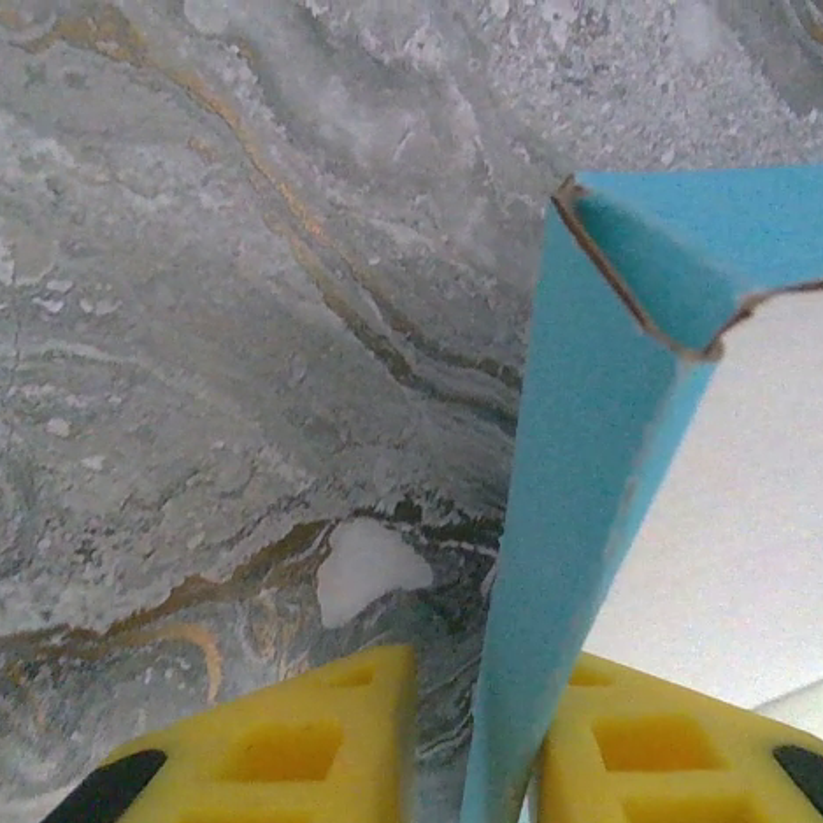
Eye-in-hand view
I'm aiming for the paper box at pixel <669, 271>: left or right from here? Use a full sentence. Relative to the end effector, the paper box at pixel <669, 271> falls on the right.
